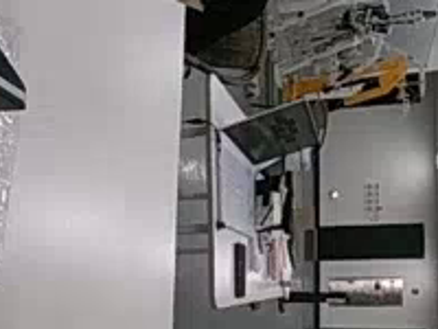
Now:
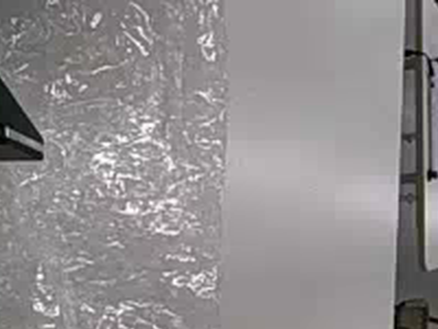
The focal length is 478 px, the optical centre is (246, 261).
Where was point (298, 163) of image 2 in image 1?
[82, 189]
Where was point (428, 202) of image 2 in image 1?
[217, 249]
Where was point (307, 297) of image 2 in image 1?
[88, 300]
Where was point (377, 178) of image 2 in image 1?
[157, 213]
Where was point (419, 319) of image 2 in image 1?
out of view
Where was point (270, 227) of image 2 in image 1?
[54, 236]
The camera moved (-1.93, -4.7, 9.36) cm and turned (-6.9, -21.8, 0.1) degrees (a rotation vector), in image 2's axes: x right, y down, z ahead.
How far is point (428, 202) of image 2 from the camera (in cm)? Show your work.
Same point in image 1: (217, 249)
Lens distortion: small
Without the rotation = (217, 249) rotated by (6.9, 21.8, -0.1) degrees = (405, 188)
Disparity in x = 405 − 428 = -23 px
Pixels from centre = 405 − 246 = 159 px
Depth = (focal length × move right − pixels from centre × move ahead) / disparity = (478 × (-1.93) − 159 × 9.36) / (-23) = (-922.54 − 1488.24) / (-23) = -2410.78 / (-23) = 104.8 cm
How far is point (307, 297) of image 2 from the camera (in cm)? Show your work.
Same point in image 1: (88, 300)
Lens distortion: small
Without the rotation = (88, 300) rotated by (6.9, 21.8, -0.1) degrees = (276, 241)
Disparity in y = 241 − 297 = -56 px
Pixels from centre = 241 − 261 = -20 px
Depth = (focal length × move down − pixels from centre × move ahead) / disparity = (478 × (-4.7) − (-20) × 9.36) / (-56) = (-2246.6 − (-187.2)) / (-56) = -2059.4 / (-56) = 36.8 cm
